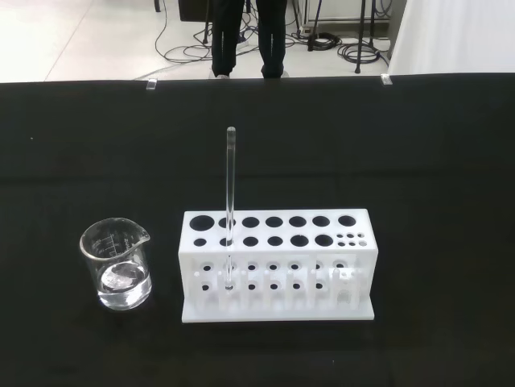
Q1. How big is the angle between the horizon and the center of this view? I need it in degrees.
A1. 40

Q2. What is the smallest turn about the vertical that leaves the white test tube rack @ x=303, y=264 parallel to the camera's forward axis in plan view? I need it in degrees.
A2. 90

